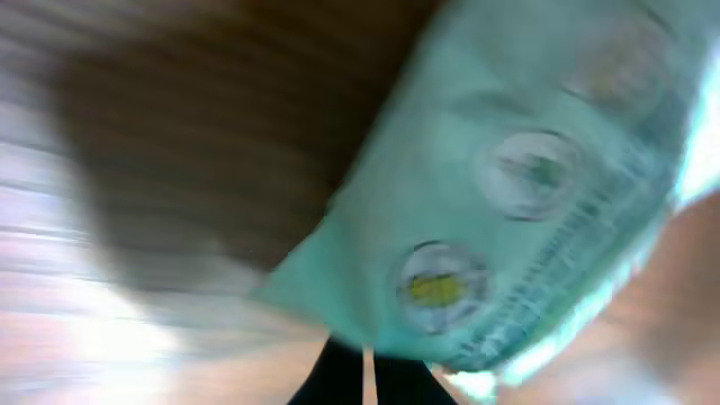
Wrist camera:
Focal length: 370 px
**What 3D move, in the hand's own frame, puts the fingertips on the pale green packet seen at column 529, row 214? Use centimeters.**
3.4 centimeters to the right, 3.9 centimeters up and 0.7 centimeters back.

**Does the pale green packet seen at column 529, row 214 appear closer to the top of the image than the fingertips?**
Yes.

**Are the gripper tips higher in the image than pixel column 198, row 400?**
Yes.

